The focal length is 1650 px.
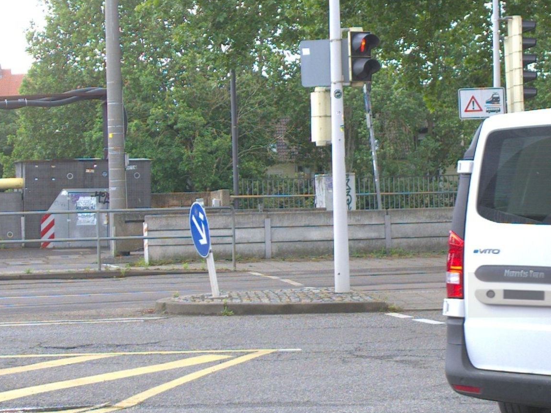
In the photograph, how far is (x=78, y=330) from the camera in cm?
1598

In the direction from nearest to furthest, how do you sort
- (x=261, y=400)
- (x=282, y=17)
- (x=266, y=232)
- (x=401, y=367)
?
(x=261, y=400) → (x=401, y=367) → (x=266, y=232) → (x=282, y=17)

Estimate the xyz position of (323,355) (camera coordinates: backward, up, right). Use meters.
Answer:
(-13.49, -1.21, 0.39)

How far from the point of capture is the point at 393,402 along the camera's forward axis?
11.2 m

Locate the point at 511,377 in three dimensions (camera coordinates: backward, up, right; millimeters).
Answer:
(-8392, -858, 1187)

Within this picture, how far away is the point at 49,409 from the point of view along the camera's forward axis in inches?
426

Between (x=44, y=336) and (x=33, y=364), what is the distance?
2.38m

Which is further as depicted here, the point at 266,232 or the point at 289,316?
the point at 266,232

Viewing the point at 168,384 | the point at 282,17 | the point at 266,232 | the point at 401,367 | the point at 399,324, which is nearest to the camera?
the point at 168,384

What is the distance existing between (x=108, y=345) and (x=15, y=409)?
362 centimetres

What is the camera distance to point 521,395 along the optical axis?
8.29 meters

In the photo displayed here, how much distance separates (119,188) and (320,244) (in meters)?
7.74

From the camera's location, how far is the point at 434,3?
1622 inches

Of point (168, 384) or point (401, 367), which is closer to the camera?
point (168, 384)

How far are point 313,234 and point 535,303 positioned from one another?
1997cm

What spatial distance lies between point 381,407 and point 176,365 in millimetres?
2461

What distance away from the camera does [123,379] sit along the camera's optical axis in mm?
12100

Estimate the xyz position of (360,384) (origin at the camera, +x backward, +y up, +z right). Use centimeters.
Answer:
(-1191, -127, 61)

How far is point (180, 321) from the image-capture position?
54.7 feet

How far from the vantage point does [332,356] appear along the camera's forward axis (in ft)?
44.0

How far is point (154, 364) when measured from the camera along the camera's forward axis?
12928 millimetres

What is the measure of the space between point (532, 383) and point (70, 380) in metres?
4.74

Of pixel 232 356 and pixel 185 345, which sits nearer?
pixel 232 356
